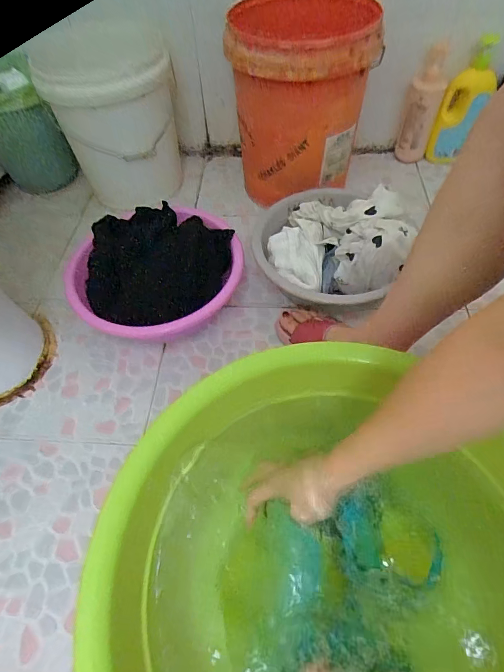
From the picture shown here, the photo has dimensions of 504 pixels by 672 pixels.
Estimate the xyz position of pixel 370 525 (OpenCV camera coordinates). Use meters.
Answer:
(0.132, 0.211, 0.430)

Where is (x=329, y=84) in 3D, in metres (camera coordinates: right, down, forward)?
(0.146, -0.478, 0.714)

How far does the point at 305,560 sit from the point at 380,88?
1007mm

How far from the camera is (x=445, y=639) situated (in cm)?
41.6

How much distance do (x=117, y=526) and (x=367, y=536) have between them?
0.891 ft

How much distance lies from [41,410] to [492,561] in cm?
68.5

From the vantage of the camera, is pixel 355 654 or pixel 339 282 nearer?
pixel 355 654

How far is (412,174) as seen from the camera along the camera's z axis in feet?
3.485

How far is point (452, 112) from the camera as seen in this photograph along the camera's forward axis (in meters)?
0.959

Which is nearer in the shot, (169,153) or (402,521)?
(402,521)

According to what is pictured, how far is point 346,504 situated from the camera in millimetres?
431

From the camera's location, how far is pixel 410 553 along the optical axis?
16.68 inches

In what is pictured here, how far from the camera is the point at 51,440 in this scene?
2.093ft

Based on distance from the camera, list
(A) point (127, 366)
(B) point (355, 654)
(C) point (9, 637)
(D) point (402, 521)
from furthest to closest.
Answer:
(A) point (127, 366)
(C) point (9, 637)
(D) point (402, 521)
(B) point (355, 654)

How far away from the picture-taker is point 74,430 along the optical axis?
64.5 cm

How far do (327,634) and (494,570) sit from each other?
0.197 metres

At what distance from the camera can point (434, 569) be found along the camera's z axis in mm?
418

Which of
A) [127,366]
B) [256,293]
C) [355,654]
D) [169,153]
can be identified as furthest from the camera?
[169,153]

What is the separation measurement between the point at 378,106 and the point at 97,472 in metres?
1.057

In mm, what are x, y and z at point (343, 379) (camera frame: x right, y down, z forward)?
(121, 56, 504)

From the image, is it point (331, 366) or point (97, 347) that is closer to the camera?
point (331, 366)

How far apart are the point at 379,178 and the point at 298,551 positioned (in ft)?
3.157

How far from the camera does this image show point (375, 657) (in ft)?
1.209
